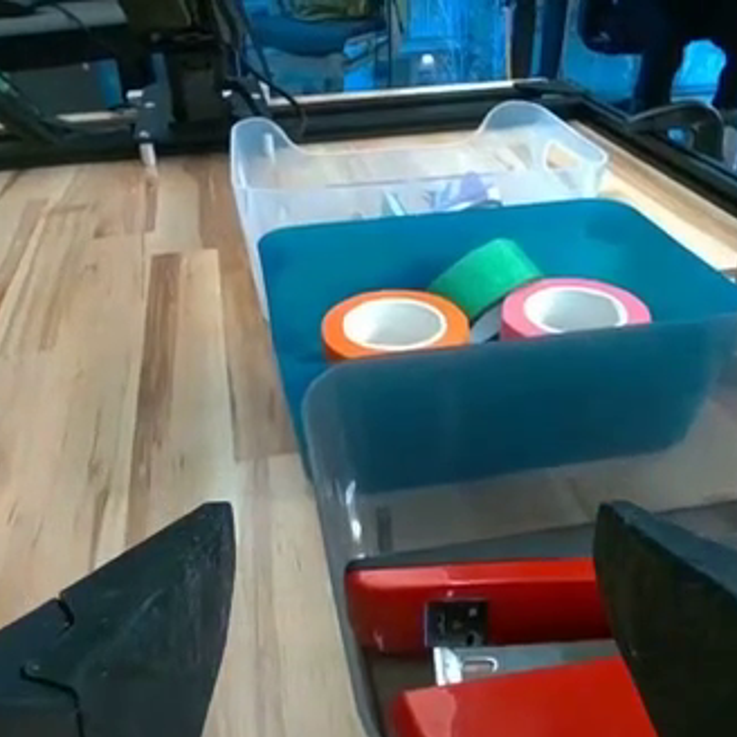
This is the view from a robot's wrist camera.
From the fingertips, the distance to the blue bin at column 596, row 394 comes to 18.0 cm.
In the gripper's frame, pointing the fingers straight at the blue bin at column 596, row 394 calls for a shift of 7.8 cm to the right and 3.6 cm down.
